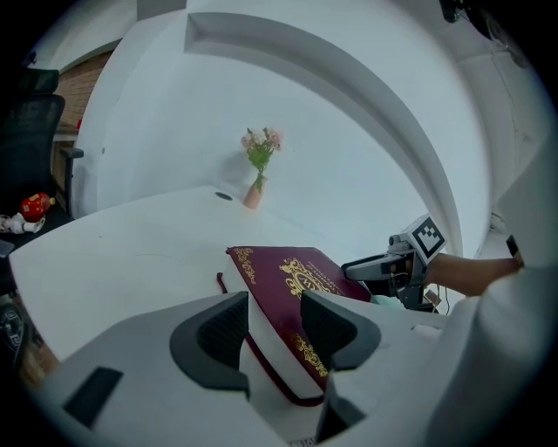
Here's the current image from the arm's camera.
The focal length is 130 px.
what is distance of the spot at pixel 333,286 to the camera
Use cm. ~17.4 centimeters
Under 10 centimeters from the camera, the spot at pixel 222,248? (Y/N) N
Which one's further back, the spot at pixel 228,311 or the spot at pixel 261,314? The spot at pixel 261,314
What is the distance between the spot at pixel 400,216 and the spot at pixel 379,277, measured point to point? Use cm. ~79.2 centimeters
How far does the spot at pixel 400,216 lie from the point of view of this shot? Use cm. ~66.5 centimeters
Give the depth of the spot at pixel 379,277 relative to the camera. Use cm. ~18.4 centimeters
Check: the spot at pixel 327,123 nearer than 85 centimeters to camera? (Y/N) Y
